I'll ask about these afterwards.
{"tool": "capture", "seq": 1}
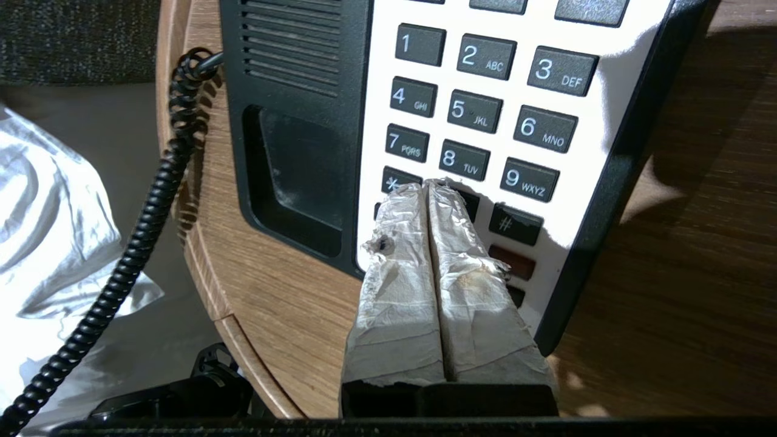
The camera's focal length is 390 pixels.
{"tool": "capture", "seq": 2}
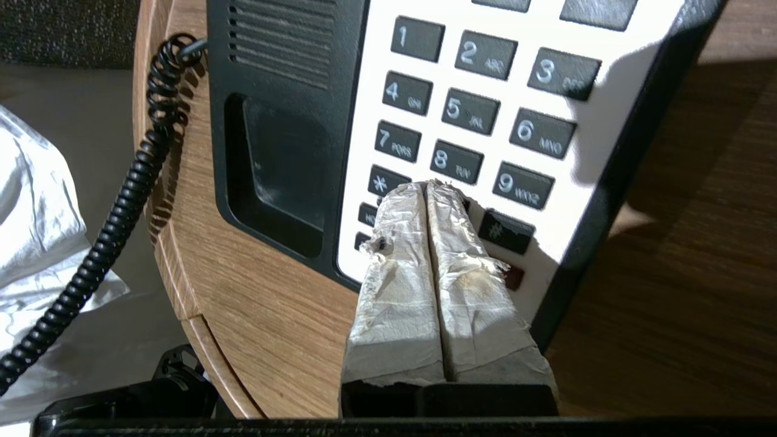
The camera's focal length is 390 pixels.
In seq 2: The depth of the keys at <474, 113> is 10.3 centimetres.
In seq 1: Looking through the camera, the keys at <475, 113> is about 10.8 centimetres away.
